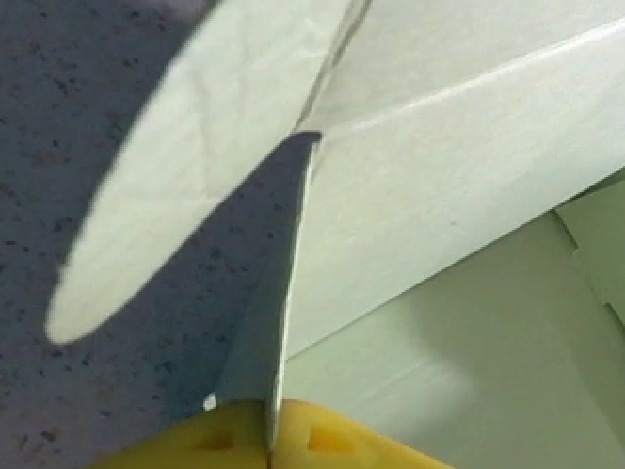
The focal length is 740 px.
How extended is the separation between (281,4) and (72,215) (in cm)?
16.6

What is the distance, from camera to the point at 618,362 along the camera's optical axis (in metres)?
0.256

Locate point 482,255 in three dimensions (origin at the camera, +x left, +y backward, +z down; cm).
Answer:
(-5.7, -25.1, 0.6)

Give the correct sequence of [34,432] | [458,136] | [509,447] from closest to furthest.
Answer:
[458,136], [34,432], [509,447]

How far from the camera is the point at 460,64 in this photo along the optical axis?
8.9 cm

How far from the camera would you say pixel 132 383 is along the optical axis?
202 millimetres

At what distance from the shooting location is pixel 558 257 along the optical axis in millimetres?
261

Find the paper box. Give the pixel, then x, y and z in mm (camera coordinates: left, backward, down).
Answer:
[541,48], at (-30, -97, -25)

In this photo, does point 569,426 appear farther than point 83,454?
Yes

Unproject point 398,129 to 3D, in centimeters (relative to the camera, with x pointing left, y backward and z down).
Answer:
(-1.1, -9.8, -1.4)

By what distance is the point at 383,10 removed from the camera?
68 millimetres

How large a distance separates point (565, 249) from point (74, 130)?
0.560ft

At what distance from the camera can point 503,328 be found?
245mm

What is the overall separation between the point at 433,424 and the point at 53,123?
14.6 centimetres

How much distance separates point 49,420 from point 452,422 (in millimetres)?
117

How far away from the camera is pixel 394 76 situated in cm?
8.2

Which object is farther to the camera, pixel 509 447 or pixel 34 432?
pixel 509 447

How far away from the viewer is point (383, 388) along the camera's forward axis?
225 mm
